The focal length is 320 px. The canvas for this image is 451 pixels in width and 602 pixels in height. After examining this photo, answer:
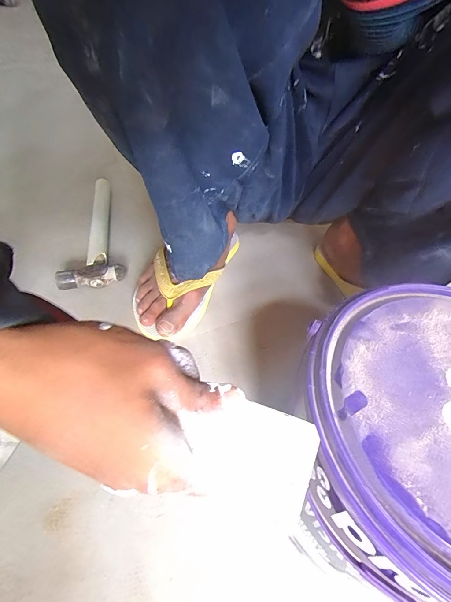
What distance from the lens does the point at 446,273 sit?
0.280 metres

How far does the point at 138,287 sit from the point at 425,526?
36.6 centimetres

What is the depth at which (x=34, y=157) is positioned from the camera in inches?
29.53

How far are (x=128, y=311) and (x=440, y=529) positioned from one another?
0.402 metres

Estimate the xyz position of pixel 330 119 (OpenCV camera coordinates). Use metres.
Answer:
(0.098, -0.171, 0.298)

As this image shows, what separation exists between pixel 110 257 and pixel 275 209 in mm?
262

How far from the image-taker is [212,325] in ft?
1.401

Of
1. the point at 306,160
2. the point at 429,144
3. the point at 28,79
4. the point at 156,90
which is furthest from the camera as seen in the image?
the point at 28,79

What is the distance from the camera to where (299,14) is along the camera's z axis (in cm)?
15.0

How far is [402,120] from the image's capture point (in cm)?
24.6

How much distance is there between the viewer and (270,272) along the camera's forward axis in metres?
0.499

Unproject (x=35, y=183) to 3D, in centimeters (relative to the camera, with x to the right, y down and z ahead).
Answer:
(-44.5, -27.7, 74.3)

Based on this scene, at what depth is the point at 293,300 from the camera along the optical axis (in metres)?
0.460

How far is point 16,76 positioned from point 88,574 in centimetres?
104.6

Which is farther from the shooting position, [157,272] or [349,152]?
[157,272]

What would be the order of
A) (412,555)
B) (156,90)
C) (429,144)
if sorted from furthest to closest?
(429,144) > (156,90) > (412,555)

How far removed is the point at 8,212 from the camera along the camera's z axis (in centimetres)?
56.9

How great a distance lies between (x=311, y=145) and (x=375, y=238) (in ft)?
0.399

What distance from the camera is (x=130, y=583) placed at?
0.843ft

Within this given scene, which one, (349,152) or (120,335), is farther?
(349,152)

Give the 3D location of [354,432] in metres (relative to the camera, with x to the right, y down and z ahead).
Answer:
(0.065, 0.066, 0.159)

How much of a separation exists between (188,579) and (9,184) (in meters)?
0.705
